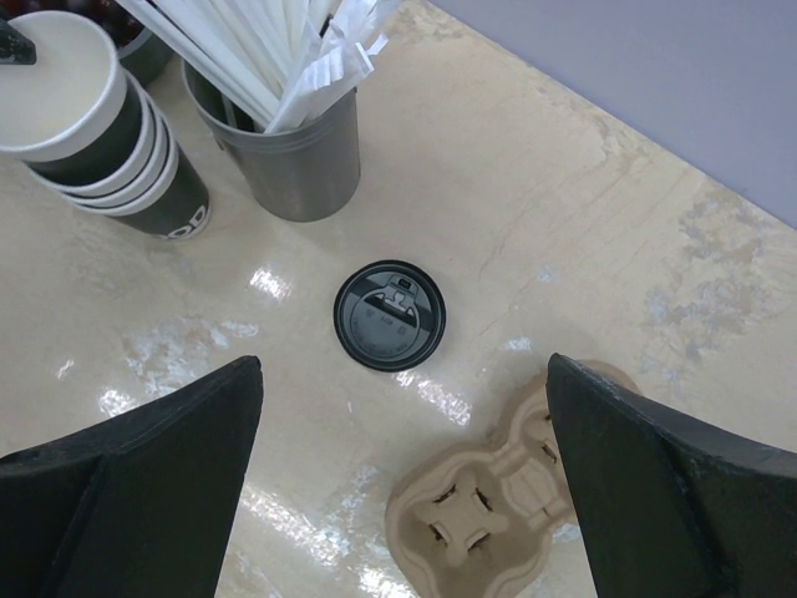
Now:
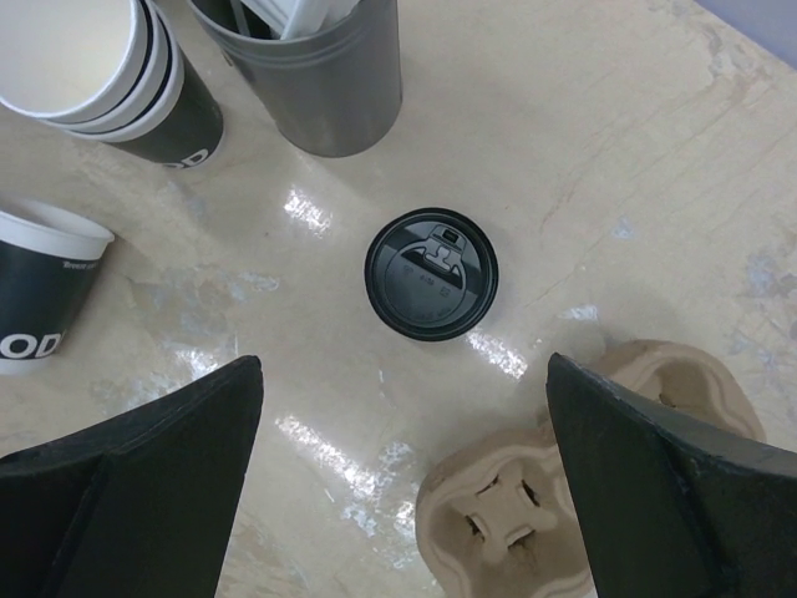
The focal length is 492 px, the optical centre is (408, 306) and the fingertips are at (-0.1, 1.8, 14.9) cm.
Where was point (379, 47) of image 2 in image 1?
[343, 137]
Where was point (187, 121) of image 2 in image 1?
[180, 198]
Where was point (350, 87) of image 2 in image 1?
[320, 167]
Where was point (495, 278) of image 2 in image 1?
[443, 318]
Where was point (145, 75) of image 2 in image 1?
[149, 164]
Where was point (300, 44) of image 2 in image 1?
[284, 136]
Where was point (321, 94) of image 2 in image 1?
[297, 172]
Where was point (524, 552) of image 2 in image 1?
[481, 552]
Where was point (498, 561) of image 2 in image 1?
[460, 564]
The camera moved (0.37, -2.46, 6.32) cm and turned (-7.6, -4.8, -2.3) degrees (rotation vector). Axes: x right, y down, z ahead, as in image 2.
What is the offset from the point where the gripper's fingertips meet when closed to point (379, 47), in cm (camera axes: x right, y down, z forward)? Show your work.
Same point in image 1: (343, 137)
Lens distortion: small
With the camera's turn undone = (343, 137) rotated by (7.6, 4.8, 2.3) degrees = (391, 60)
Disparity in y = 60 - 47 = 13 px
Pixels from centre = 60 - 306 = -246 px
Depth = (focal length × move down - pixels from centre × move ahead) / disparity = (492 × (-2.46) - (-246) × 6.32) / 13 = (-1210.32 - (-1554.72)) / 13 = 344.4 / 13 = 26.5 cm
Right of the camera = (x - centre x) × depth / focal length = (379 - 408) × 26.5 / 492 = -1.6 cm
Down from the camera = (y - centre y) × depth / focal length = (47 - 306) × 26.5 / 492 = -14.0 cm
From the fingertips = (right, down, depth) - fingertips = (-1.6, -14.0, 26.5) - (-0.1, 1.8, 14.9) = (-1.5, -15.8, 11.6) cm
Between the fingers? no
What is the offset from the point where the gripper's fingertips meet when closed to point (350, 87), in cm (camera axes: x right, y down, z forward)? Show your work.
Same point in image 1: (320, 167)
Lens distortion: small
With the camera's turn undone = (320, 167) rotated by (7.6, 4.8, 2.3) degrees = (366, 93)
Disparity in x = 366 - 350 = 16 px
Pixels from centre = 366 - 408 = -42 px
Depth = (focal length × move right - pixels from centre × move ahead) / disparity = (492 × 0.37 - (-42) × 6.32) / 16 = (182.04 - (-265.44)) / 16 = 447.48 / 16 = 28.0 cm
Right of the camera = (x - centre x) × depth / focal length = (350 - 408) × 28.0 / 492 = -3.3 cm
Down from the camera = (y - centre y) × depth / focal length = (87 - 306) × 28.0 / 492 = -12.5 cm
From the fingertips = (right, down, depth) - fingertips = (-3.3, -12.5, 28.0) - (-0.1, 1.8, 14.9) = (-3.2, -14.3, 13.1) cm
Between the fingers? no
